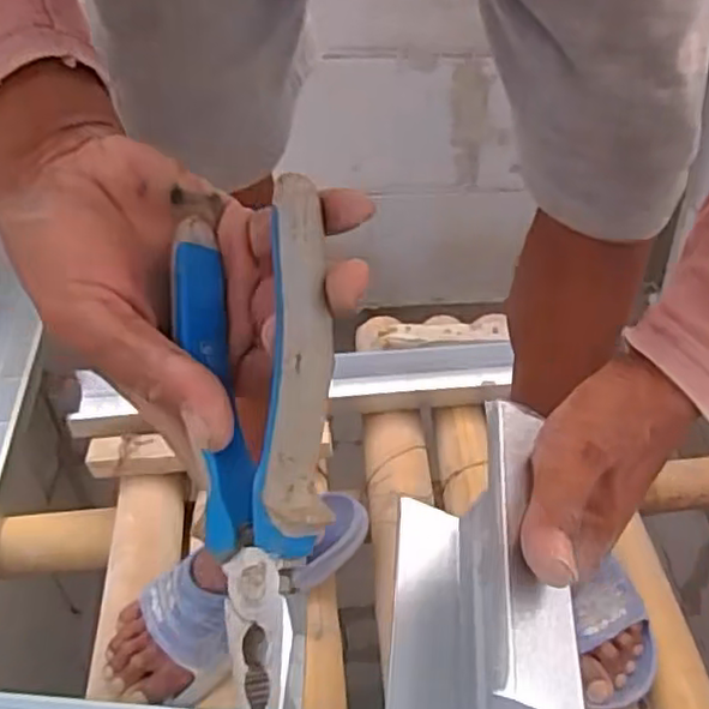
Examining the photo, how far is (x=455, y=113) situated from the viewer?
3.926 feet

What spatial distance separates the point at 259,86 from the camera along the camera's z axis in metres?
0.48

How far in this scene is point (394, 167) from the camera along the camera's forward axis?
1220mm

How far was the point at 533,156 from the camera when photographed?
1.611 ft

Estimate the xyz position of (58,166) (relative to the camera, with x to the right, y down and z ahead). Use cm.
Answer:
(-10.7, -6.7, 32.6)

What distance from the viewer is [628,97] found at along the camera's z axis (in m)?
0.43

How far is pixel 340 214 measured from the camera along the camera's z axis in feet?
0.96

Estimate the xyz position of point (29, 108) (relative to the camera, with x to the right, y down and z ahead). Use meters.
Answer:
(-0.116, -0.087, 0.327)

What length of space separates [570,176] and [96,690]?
0.59m

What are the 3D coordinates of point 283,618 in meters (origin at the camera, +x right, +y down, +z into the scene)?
(-0.022, 0.092, 0.263)

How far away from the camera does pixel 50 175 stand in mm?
322

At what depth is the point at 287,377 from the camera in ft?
0.89

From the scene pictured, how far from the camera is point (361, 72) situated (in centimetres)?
118.1
